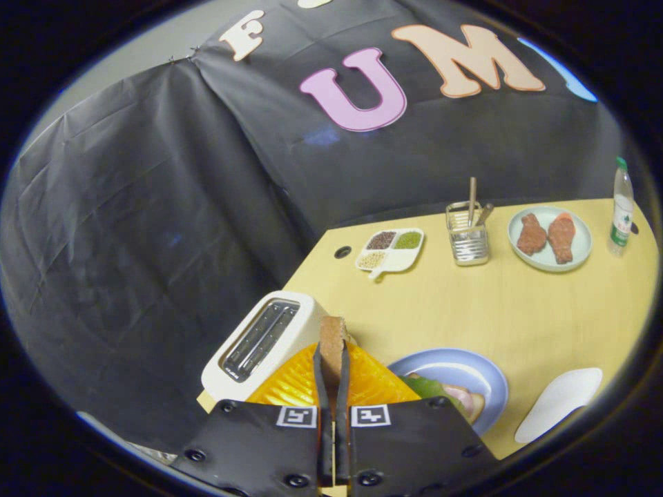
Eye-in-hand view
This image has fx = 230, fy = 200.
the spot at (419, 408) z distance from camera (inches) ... 2.3
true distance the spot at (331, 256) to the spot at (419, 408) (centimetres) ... 61.8
